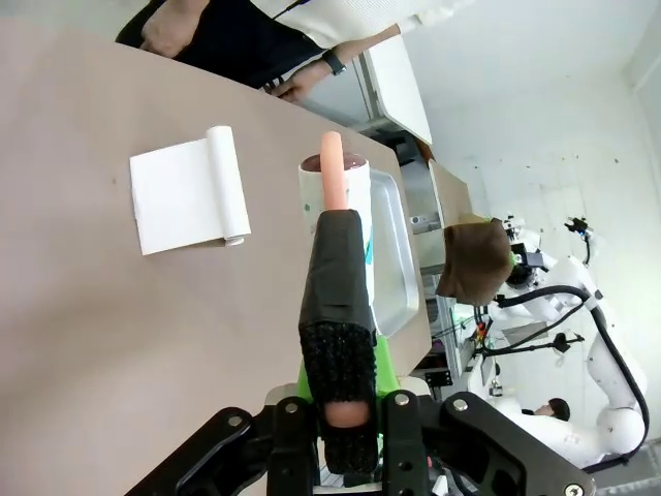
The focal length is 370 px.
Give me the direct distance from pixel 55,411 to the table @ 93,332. Looks like 8.0 centimeters.
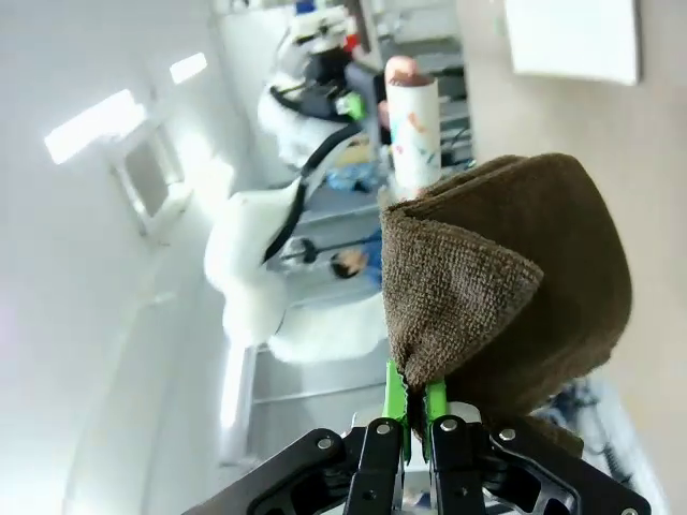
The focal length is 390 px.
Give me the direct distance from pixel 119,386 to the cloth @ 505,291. Looks like 223.6 centimeters.
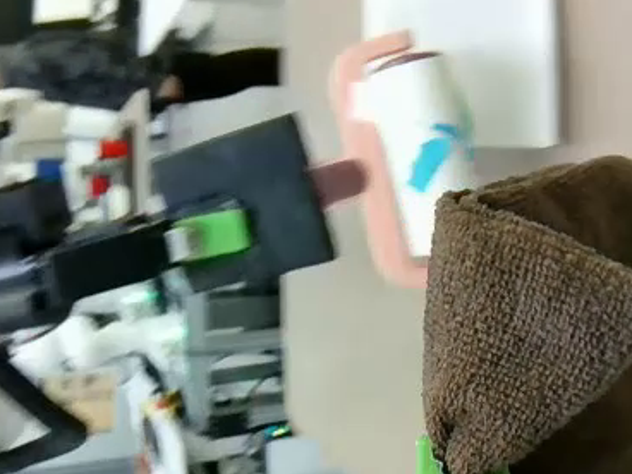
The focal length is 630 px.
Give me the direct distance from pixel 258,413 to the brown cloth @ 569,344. Looks like 215.6 centimeters.
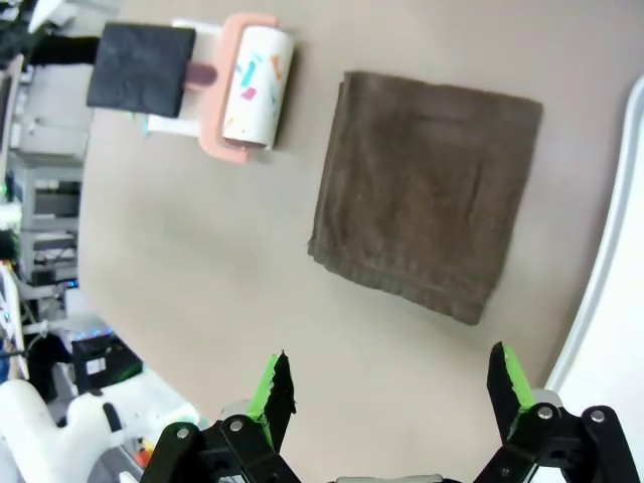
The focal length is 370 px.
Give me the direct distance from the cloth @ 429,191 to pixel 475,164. Looks like 3.9 centimeters.
